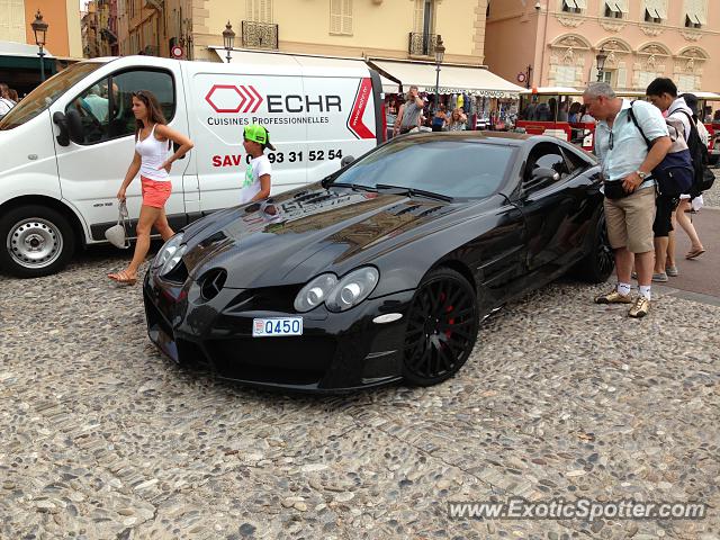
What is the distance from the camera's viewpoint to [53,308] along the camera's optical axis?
5.08m

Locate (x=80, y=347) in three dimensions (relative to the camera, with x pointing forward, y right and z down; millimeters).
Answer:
(4281, -1786, 492)

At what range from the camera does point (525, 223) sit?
450 centimetres

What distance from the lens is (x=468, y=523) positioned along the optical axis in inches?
102

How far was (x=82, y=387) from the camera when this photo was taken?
3.68 metres

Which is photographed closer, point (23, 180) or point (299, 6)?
point (23, 180)

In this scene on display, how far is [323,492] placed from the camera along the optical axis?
277 centimetres

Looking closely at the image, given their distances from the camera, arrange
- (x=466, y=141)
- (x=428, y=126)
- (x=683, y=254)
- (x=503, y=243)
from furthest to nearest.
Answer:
(x=428, y=126) → (x=683, y=254) → (x=466, y=141) → (x=503, y=243)

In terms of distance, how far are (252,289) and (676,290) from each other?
13.8ft

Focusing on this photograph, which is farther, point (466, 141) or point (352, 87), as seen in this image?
point (352, 87)

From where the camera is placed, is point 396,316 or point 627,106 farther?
point 627,106

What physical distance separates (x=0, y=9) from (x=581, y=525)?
26125mm

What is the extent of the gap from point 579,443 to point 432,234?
1.34 m

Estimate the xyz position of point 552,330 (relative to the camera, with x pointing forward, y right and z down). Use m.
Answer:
(4.76, 1.37, 0.43)

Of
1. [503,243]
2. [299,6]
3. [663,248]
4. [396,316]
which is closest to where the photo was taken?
[396,316]

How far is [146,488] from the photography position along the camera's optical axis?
2760mm

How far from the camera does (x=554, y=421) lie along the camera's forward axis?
3.41 meters

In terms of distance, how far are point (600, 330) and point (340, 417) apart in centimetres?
230

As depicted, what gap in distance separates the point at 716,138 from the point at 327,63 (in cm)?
1486

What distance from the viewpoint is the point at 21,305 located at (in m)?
5.15

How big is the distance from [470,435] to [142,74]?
15.9ft

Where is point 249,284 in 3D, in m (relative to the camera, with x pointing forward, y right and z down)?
(3.40, -0.56, 0.07)

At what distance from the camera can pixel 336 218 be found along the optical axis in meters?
4.05
